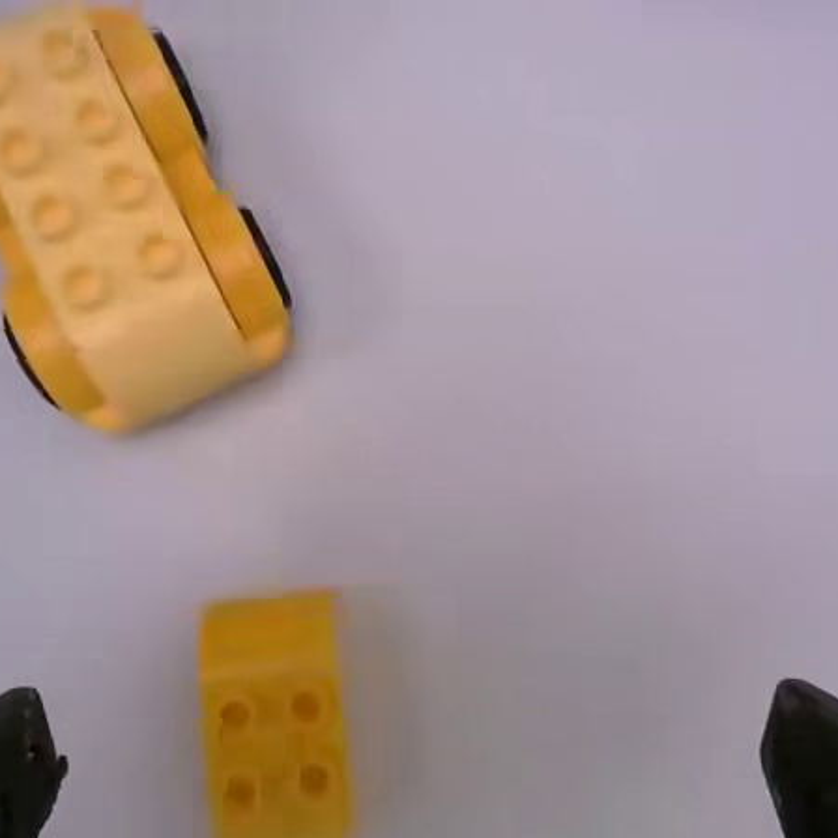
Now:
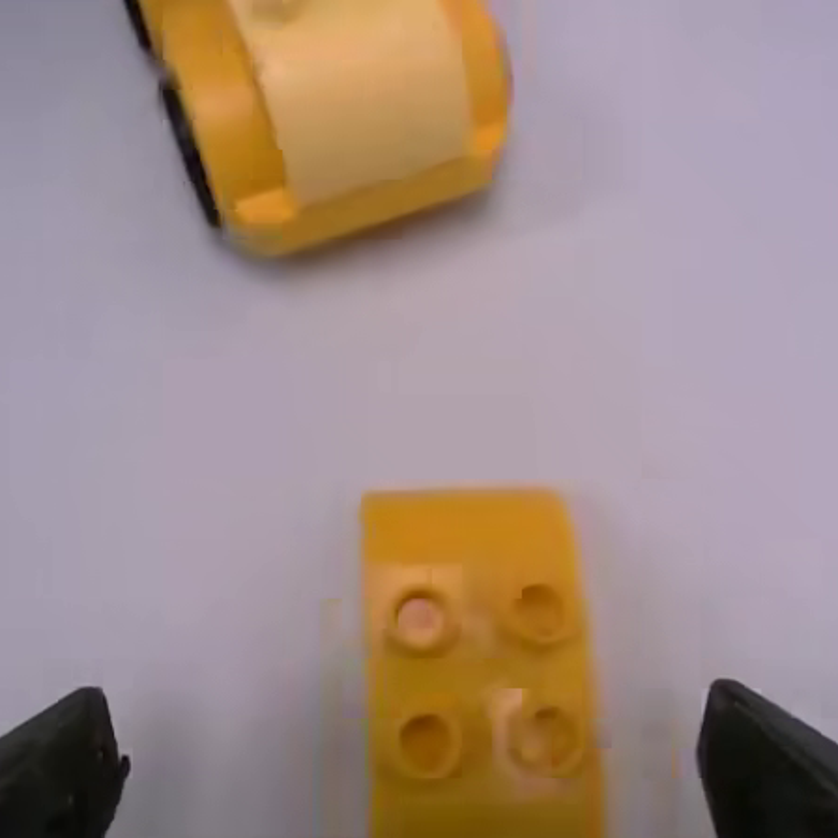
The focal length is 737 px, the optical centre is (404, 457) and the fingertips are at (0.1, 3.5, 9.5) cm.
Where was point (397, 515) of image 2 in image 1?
[221, 627]
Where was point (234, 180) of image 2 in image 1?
[68, 398]
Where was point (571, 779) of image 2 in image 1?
[335, 813]
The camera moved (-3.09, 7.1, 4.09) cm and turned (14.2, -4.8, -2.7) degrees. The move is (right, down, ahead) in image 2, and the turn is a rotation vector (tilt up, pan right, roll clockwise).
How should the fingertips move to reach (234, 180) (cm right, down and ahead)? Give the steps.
Match in image 1: (68, 398)
Lens distortion: small
Corrected for the turn = (68, 398) rotated by (-14.2, 4.8, 2.7) degrees = (137, 567)
Parallax in y = 567 - 180 = 387 px
Pixels from centre = 567 - 457 = 110 px
Depth = (focal length · move down - pixels from centre · move ahead) / parallax = (737 · 7.1 - 110 · 4.09) / 387 = (5232.7 - 449.9) / 387 = 4782.8 / 387 = 12.4 cm
Right of the camera = (x - centre x) · depth / focal length = (234 - 404) · 12.4 / 737 = -2.9 cm
Down from the camera = (y - centre y) · depth / focal length = (180 - 457) · 12.4 / 737 = -4.7 cm
Offset = (right, down, depth) - fingertips = (-2.9, -4.7, 12.4) - (0.1, 3.5, 9.5) = (-3.0, -8.2, 2.9) cm
Between the fingers? no
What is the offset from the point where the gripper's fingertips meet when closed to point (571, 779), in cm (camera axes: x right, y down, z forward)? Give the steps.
Match in image 1: (335, 813)
Lens distortion: small
Corrected for the turn = (335, 813) rotated by (-14.2, 4.8, 2.7) degrees = (366, 1069)
Parallax in y = 1069 - 779 = 290 px
Pixels from centre = 1069 - 457 = 612 px
Depth = (focal length · move down - pixels from centre · move ahead) / parallax = (737 · 7.1 - 612 · 4.09) / 290 = (5232.7 - 2503.08) / 290 = 2729.62 / 290 = 9.4 cm
Right of the camera = (x - centre x) · depth / focal length = (571 - 404) · 9.4 / 737 = 2.1 cm
Down from the camera = (y - centre y) · depth / focal length = (779 - 457) · 9.4 / 737 = 4.1 cm
Offset = (right, down, depth) - fingertips = (2.1, 4.1, 9.4) - (0.1, 3.5, 9.5) = (2.0, 0.6, -0.1) cm
Between the fingers? maybe
